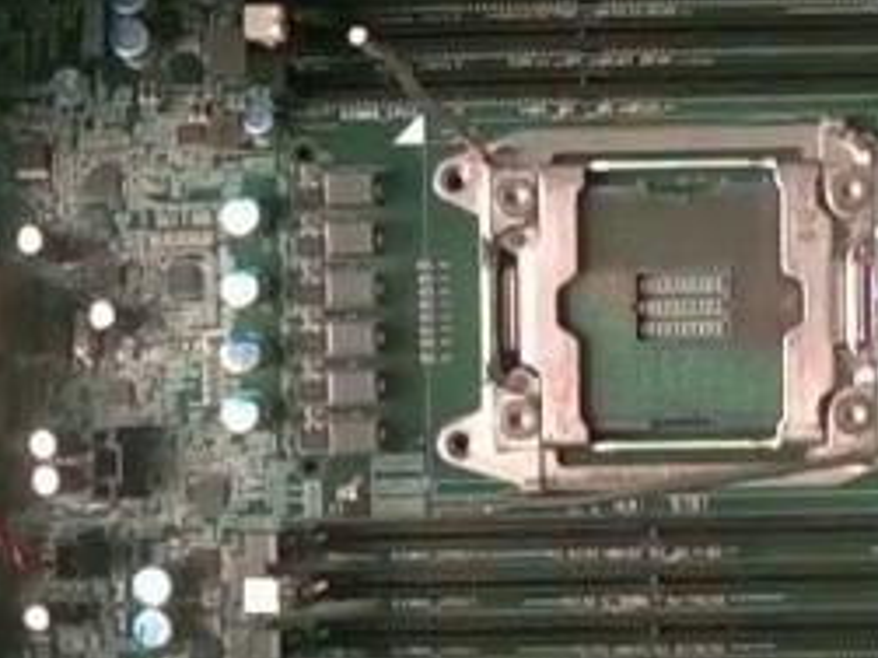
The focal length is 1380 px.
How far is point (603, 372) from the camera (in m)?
0.292
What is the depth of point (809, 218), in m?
0.288
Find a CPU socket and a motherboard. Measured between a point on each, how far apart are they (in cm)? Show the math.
CPU socket: pixel (680, 274), depth ≈ 29.2 cm
Motherboard: pixel (610, 362), depth ≈ 29.2 cm
Offset in the image plane ≈ 2.4 cm
Depth offset = 29.2 - 29.2 = 0.0 cm
Straight-line distance = √(offset in the image plane² + depth offset²) = √(2.4² + 0.0²) = 2.4 cm
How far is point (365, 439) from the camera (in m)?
0.288
